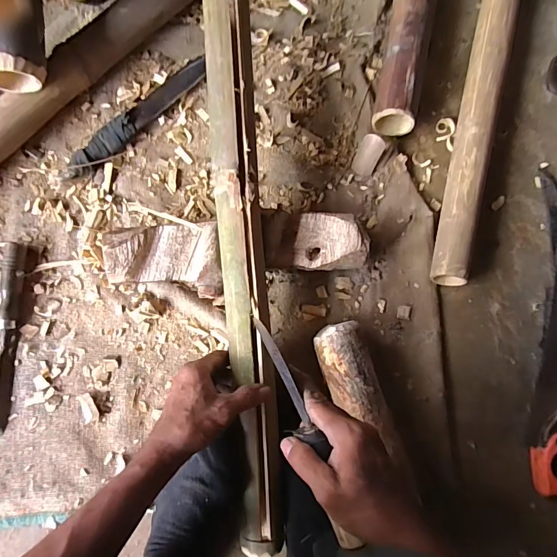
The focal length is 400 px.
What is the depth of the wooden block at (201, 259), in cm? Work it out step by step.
Endpoints: (104, 272), (369, 240)
True size: about 34.3 cm
Size in the image = sqrt((369 - 104)^2 + (272 - 240)^2) = 267 px
Distance = focal length * true size / size in the image = 400 * 34.3 / 267 = 51.4 cm
